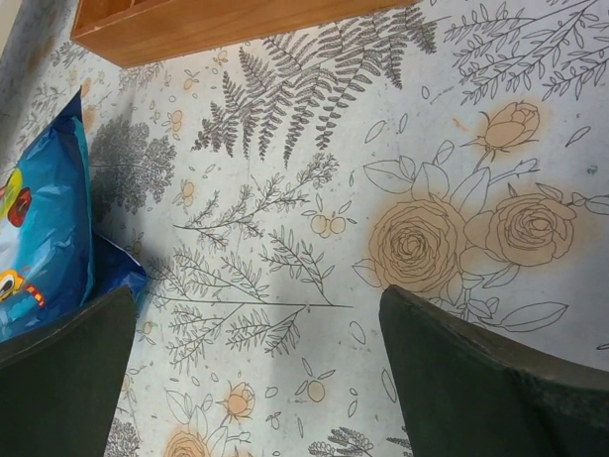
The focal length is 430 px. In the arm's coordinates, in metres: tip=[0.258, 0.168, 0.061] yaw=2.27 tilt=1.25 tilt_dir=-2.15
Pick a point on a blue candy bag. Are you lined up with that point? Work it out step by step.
Blue candy bag: pixel (17, 278)
Where the gripper would land if lowered vertically: (341, 308)
Gap right in the picture ~ -0.191 m
Gap up in the picture ~ 0.027 m
Picture right, in the arm's axes = (cos(yaw), sin(yaw)) = (cos(2.27), sin(2.27)) = (-0.644, 0.765)
Picture up, in the arm's axes = (-sin(yaw), cos(yaw)) = (-0.765, -0.644)
Move = gap right * picture right + gap up * picture up = -0.191 * (-0.644, 0.765) + 0.027 * (-0.765, -0.644) = (0.102, -0.164) m
Target = tip + move = (0.258, 0.168) + (0.102, -0.164) = (0.360, 0.004) m
Distance to move = sqrt(0.102**2 + (-0.164)**2) = 0.193 m
Lined up (within 0.02 m)? 0.193 >= 0.02, so no
